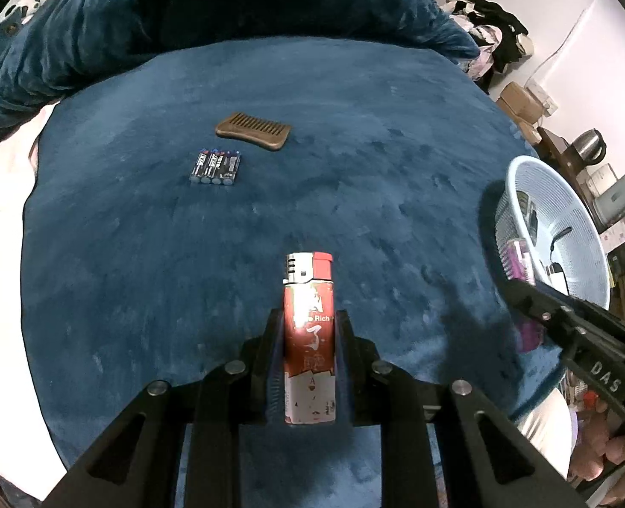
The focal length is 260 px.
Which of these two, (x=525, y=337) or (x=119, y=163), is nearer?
(x=525, y=337)

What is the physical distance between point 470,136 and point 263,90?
369mm

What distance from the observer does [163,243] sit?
226 millimetres

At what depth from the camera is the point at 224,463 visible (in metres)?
0.040

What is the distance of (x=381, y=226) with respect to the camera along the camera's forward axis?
26.6 centimetres

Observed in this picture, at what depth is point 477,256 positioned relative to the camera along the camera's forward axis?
264 mm

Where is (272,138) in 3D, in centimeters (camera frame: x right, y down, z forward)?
(-4.9, -14.2, 29.9)

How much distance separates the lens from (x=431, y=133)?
0.358 metres

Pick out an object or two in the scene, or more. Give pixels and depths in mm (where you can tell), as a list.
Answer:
- red lighter [309,309]: 113 mm
- brown comb [253,131]: 302 mm
- blue blanket [356,116]: 347 mm
- basket [587,223]
- kettle [587,144]
- dark blue jacket [250,5]

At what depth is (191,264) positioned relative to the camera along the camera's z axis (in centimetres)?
22.2

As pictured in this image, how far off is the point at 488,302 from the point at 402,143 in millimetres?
237

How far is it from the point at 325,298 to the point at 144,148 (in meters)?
0.320

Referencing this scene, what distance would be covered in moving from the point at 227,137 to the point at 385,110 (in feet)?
0.822

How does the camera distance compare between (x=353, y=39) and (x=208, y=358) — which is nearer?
(x=208, y=358)

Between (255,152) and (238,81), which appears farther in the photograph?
(238,81)

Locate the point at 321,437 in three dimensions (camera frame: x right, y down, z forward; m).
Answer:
(0.007, 0.147, 0.174)

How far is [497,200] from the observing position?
314 millimetres

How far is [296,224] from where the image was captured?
25.5 cm
